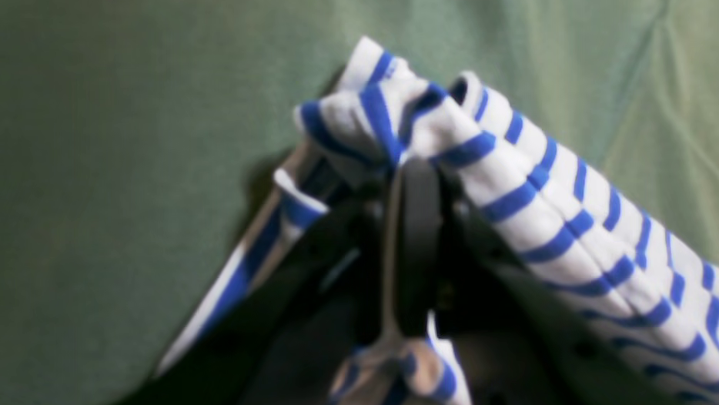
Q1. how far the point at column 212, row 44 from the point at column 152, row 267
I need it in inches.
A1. roughly 2.8in

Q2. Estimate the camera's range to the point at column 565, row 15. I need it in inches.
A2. roughly 6.5in

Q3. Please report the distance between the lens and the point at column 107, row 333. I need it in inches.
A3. roughly 5.0in

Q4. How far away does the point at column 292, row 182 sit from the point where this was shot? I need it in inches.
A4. roughly 5.3in

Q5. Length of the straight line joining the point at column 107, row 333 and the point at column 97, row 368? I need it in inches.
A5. roughly 0.4in

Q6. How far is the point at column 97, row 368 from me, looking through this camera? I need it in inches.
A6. roughly 4.9in

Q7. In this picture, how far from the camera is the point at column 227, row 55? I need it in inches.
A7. roughly 5.4in

